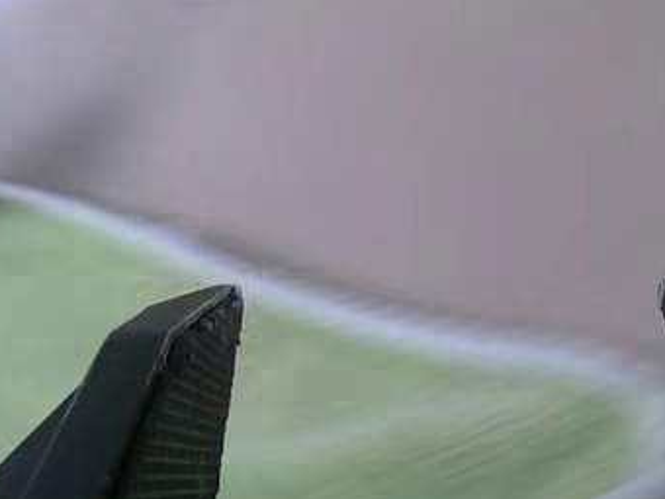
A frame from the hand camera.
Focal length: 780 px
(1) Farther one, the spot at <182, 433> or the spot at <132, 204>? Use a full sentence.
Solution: Between the spot at <132, 204> and the spot at <182, 433>, the one that lies farther from the camera is the spot at <132, 204>.
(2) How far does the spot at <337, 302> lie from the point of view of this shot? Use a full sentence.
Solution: From where the picture was taken, the spot at <337, 302> is about 25.7 cm away.
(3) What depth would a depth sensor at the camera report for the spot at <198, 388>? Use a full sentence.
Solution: The spot at <198, 388> has a depth from the camera of 8.4 cm.
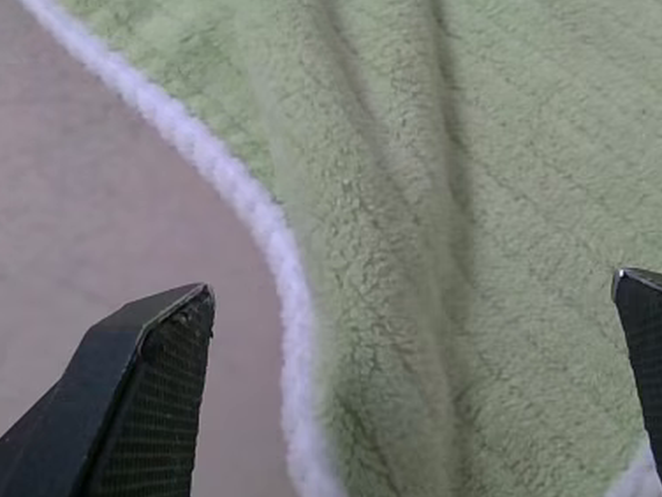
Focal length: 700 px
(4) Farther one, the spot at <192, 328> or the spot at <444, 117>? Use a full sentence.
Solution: Between the spot at <444, 117> and the spot at <192, 328>, the one that lies farther from the camera is the spot at <444, 117>.
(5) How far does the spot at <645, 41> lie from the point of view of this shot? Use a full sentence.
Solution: From where the picture was taken, the spot at <645, 41> is about 17.7 cm away.
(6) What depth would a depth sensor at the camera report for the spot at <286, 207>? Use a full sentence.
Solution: The spot at <286, 207> has a depth from the camera of 15.6 cm.
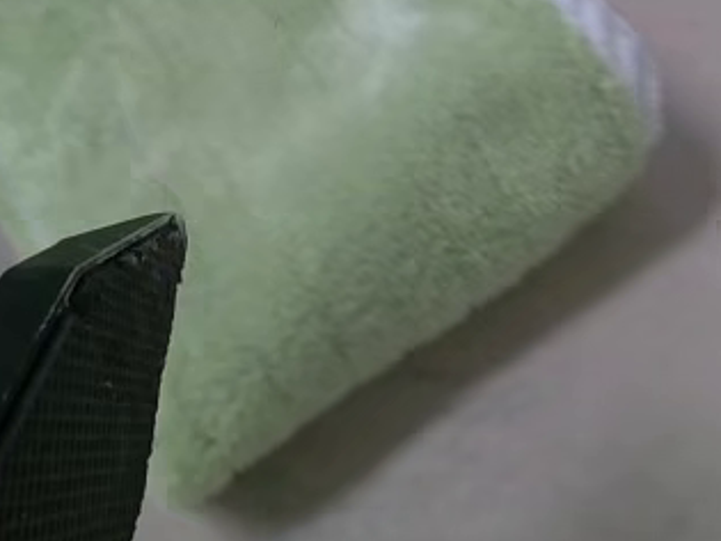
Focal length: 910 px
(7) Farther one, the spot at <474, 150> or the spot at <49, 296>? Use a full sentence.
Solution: Between the spot at <49, 296> and the spot at <474, 150>, the one that lies farther from the camera is the spot at <474, 150>.
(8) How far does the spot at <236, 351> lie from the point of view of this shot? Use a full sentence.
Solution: From where the picture was taken, the spot at <236, 351> is about 13.9 cm away.
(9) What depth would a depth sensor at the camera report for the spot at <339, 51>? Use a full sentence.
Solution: The spot at <339, 51> has a depth from the camera of 16.6 cm.
